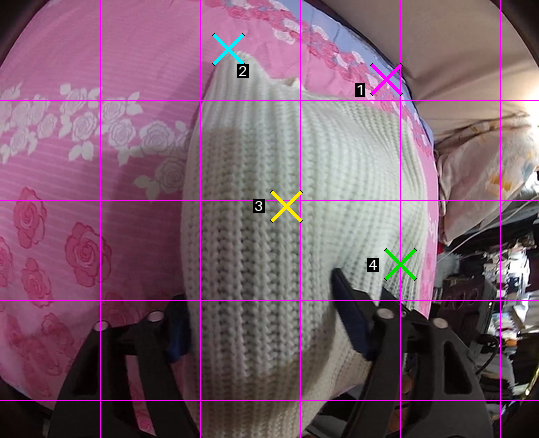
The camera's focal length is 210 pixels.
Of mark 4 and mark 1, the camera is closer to mark 4.
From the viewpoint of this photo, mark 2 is 6.3 inches away.
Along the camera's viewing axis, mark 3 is 3.6 inches out.
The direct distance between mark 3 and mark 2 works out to 7.6 inches.
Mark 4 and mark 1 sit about 18.9 inches from each other.
